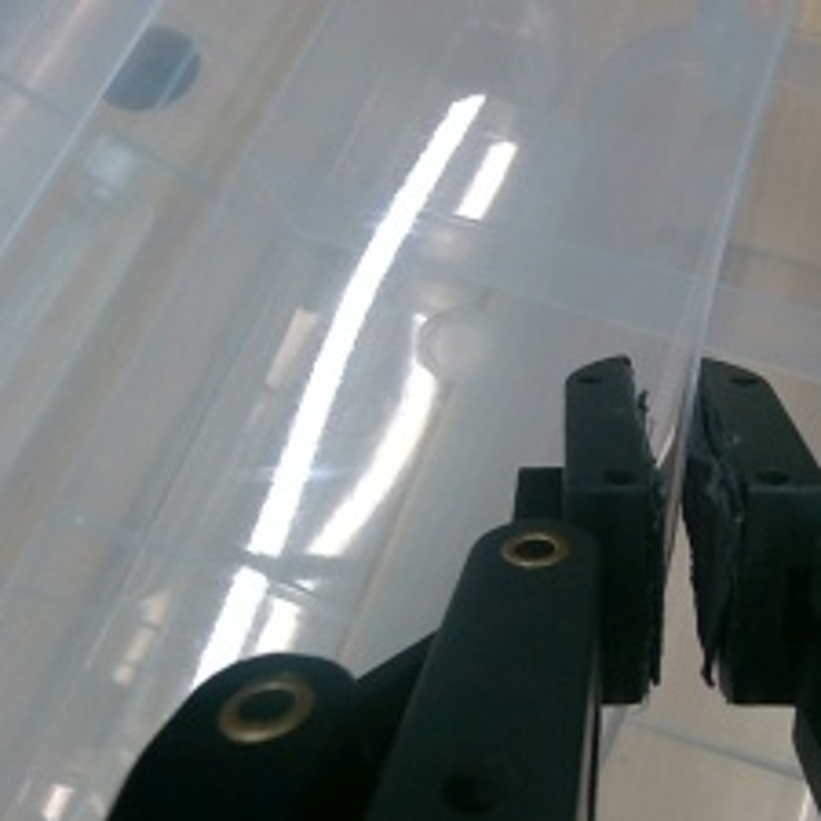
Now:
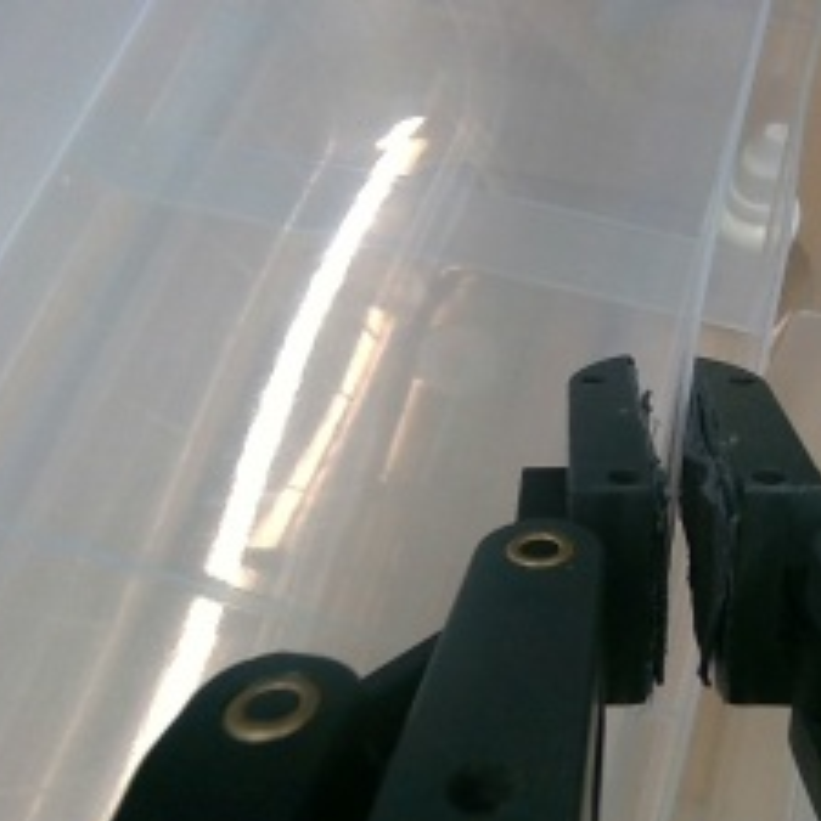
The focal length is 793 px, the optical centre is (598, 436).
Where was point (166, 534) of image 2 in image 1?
hidden
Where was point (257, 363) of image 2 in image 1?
hidden
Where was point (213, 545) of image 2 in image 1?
hidden
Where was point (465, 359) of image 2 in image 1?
hidden
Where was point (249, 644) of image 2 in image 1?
hidden
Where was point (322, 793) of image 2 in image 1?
on the gripper
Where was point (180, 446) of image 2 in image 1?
hidden
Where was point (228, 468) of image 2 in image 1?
hidden
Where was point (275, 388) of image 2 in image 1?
hidden
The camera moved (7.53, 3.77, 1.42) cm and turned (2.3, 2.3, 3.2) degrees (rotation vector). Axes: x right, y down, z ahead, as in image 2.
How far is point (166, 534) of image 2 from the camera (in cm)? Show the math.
Same point in image 1: hidden, so can't triangulate
Depth ≈ 19.7 cm
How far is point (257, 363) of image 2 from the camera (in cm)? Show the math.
Same point in image 1: hidden, so can't triangulate
Depth ≈ 20.6 cm
